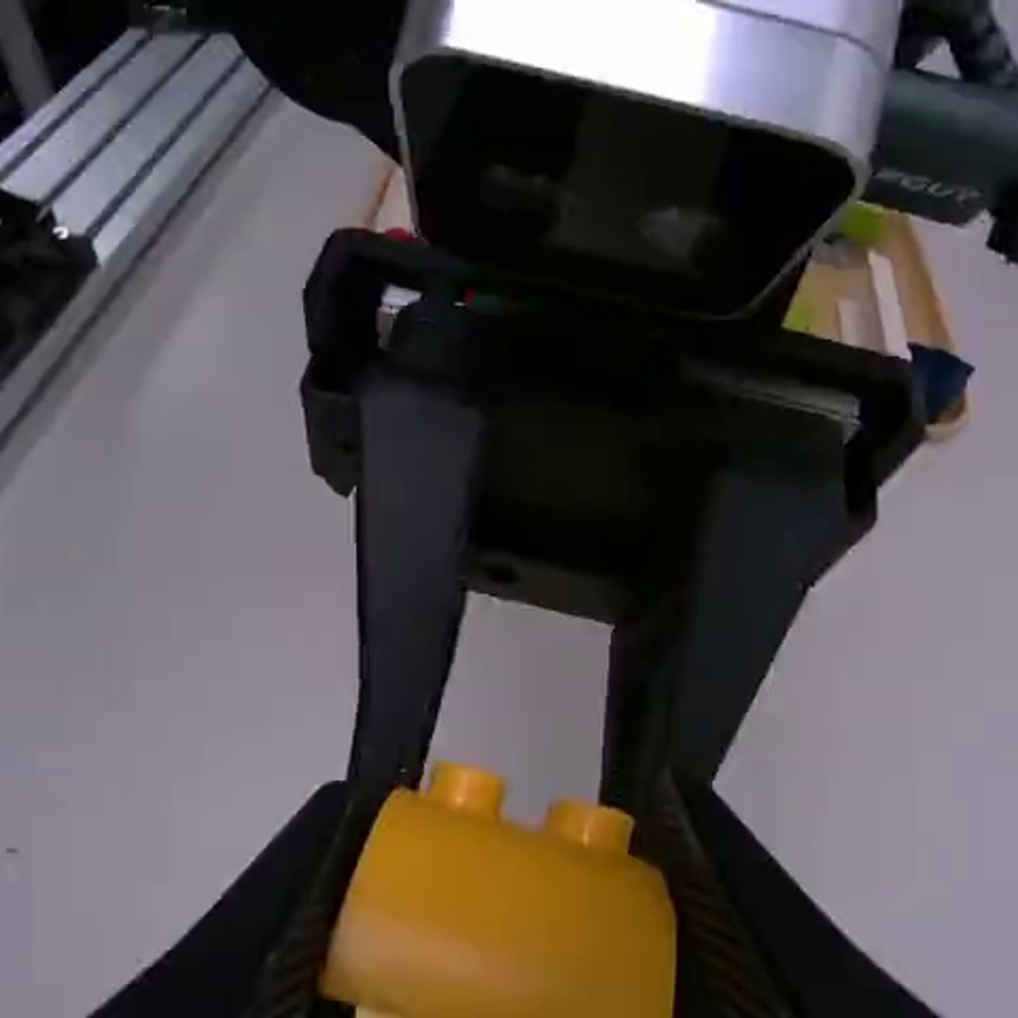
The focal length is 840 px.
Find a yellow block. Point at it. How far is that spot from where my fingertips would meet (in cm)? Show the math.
Where the fingertips would meet: pixel (517, 823), depth ~ 9.5 cm
Yellow block: pixel (497, 913), depth ~ 7.9 cm
Forward = object depth - fingertip depth = 7.9 - 9.5 = -1.6 cm
Right of the fingertips ~ -0.2 cm
Down from the fingertips ~ 0.3 cm
Distance = sqrt(forward**2 + right**2 + down**2) = sqrt((-1.6)**2 + (-0.2)**2 + 0.3**2) = 1.6 cm
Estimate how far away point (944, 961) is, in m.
0.306
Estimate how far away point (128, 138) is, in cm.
55.5
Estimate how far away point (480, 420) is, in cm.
12.1
